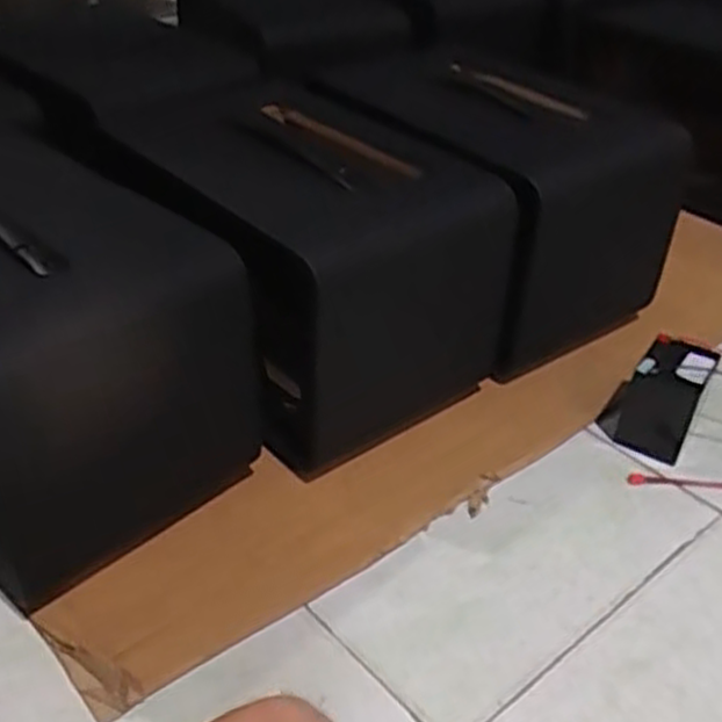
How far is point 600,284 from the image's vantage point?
108.8cm

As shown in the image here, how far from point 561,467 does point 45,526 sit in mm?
587

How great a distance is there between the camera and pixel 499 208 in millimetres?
863

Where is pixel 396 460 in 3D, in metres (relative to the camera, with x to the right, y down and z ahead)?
(0.038, 0.106, 0.927)

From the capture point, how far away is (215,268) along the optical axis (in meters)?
0.73

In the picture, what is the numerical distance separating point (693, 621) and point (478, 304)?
1.209 feet

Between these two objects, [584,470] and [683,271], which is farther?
[683,271]

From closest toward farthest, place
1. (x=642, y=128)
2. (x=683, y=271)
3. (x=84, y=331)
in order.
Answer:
(x=84, y=331)
(x=642, y=128)
(x=683, y=271)

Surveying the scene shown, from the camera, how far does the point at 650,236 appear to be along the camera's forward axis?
1.08m

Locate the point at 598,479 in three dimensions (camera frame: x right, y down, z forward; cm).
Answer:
(24.9, 12.5, 92.1)

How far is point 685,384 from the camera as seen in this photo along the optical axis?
0.91 m

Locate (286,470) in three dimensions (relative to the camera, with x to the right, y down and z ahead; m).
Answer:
(-0.076, 0.111, 0.870)

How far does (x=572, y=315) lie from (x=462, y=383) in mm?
200

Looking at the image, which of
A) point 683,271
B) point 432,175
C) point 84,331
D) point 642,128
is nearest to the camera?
point 84,331

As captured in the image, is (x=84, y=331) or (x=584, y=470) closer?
(x=84, y=331)

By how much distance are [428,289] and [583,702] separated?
15.73 inches

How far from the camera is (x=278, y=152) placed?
97.1 cm

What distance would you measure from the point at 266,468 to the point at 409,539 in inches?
6.23

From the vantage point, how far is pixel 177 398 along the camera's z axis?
2.959 feet

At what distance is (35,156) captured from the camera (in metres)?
0.85

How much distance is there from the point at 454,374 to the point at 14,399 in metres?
0.46

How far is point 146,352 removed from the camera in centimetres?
80.7

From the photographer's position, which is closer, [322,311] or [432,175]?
[322,311]
